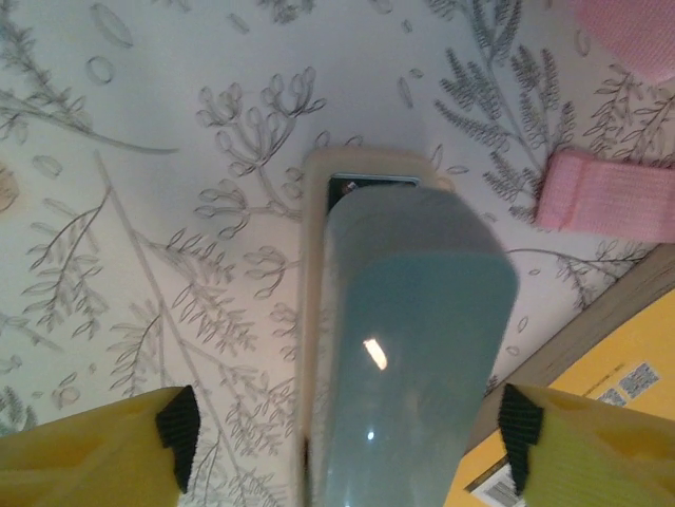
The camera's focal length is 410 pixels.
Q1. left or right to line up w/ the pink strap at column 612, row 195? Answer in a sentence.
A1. Relative to my fingers, the pink strap at column 612, row 195 is on my right.

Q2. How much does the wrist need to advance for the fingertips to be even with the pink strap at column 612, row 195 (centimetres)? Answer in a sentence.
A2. Looking down the gripper's axis, the fingertips are behind the pink strap at column 612, row 195 by 6.7 centimetres.

